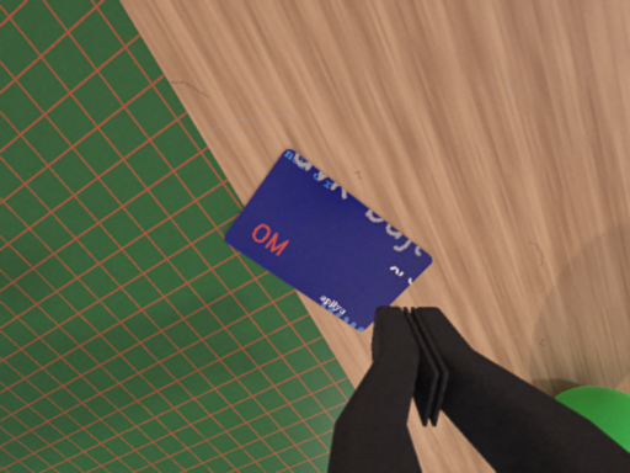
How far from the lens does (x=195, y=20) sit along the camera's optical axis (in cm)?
12.3

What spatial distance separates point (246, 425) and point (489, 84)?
0.22 meters

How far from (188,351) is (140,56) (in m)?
0.14

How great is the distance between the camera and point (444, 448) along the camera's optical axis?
0.20 meters

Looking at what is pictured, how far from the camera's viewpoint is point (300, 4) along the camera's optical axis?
120mm

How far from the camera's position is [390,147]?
5.42 inches

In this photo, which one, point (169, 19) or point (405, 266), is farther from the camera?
point (405, 266)

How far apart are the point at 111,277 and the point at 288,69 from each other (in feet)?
0.43

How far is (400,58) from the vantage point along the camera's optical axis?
0.13 m

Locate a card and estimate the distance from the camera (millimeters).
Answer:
(325, 242), 153 millimeters

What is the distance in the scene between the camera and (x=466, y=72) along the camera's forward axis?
0.13m

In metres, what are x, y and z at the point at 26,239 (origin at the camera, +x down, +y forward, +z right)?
(0.002, 0.160, -0.141)

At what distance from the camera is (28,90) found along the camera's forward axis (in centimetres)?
13.5

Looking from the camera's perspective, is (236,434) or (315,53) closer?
(315,53)

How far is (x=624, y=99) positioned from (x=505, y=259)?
76 millimetres

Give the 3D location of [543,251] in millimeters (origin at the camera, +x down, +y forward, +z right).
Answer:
(7, 152, 106)

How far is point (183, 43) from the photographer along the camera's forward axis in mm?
126
